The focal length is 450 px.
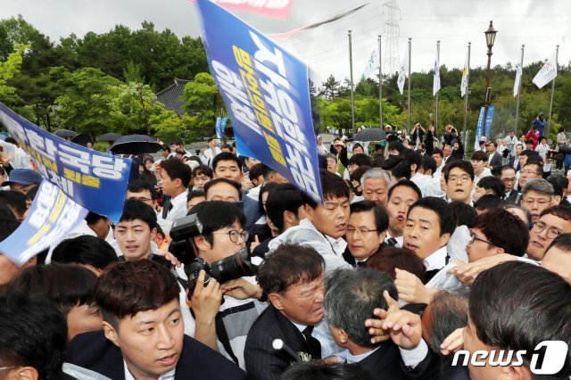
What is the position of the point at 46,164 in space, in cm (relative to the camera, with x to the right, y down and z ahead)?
(-142, -15, 267)

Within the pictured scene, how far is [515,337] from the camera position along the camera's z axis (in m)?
1.29

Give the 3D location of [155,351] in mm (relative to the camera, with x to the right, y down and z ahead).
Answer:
(-549, 685, 1901)

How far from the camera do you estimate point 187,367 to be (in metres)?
1.97

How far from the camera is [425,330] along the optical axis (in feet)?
6.13

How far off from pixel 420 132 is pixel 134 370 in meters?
25.1

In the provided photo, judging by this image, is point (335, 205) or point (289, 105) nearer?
point (289, 105)

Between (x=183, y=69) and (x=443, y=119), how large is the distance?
3598cm

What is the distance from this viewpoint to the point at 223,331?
246 cm

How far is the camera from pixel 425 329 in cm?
187

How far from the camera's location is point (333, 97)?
39.8 meters

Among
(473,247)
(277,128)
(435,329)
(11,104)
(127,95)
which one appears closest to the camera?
(435,329)

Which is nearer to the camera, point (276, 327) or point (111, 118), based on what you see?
point (276, 327)

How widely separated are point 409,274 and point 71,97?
27949 millimetres

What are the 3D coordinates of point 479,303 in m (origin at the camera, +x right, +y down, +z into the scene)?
(0.60, 0.35, 1.38)

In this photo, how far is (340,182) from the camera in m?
3.46

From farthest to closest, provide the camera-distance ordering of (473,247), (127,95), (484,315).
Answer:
1. (127,95)
2. (473,247)
3. (484,315)

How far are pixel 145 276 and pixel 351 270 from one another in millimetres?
917

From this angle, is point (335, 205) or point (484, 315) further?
point (335, 205)

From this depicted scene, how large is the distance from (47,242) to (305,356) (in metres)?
1.56

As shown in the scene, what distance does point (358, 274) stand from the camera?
2002mm

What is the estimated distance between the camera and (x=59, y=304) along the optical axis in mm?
2297

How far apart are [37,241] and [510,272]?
7.84 ft
